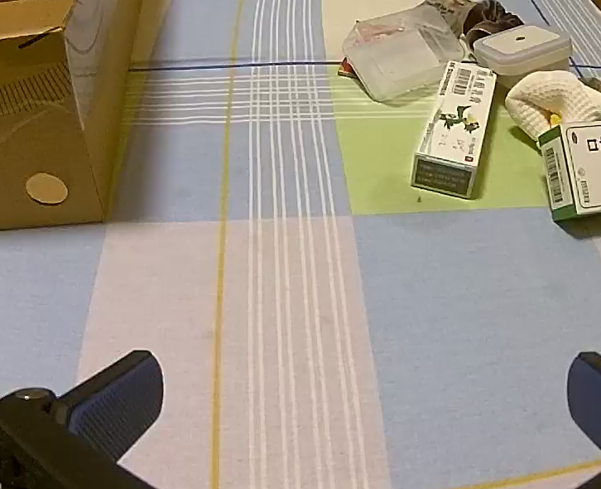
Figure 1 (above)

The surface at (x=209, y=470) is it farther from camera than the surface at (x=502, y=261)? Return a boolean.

False

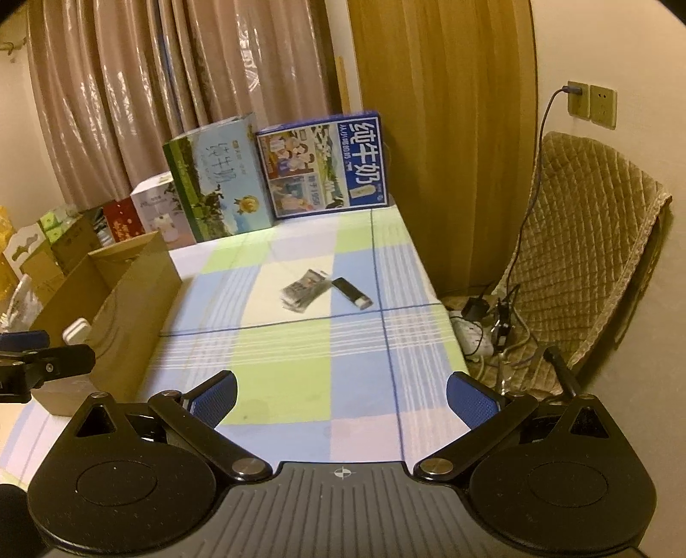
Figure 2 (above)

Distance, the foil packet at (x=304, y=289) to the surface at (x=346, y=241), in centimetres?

18.5 cm.

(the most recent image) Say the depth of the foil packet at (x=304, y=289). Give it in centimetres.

50.9 cm.

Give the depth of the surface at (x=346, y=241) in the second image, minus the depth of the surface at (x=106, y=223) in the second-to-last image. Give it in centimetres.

28.2 cm.

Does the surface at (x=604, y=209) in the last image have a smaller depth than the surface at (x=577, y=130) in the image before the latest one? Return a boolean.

False

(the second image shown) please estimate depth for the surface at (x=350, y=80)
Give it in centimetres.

78.3 cm.

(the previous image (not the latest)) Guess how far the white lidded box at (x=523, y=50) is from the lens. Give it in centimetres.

41.9 cm.

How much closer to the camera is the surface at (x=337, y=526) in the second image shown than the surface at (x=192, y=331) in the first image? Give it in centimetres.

27.3 cm.

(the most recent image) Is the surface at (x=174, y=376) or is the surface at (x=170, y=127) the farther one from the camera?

The surface at (x=170, y=127).

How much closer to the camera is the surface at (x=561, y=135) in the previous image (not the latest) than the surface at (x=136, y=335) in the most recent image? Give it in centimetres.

9.1 cm.

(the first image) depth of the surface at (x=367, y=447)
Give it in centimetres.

27.2 cm.

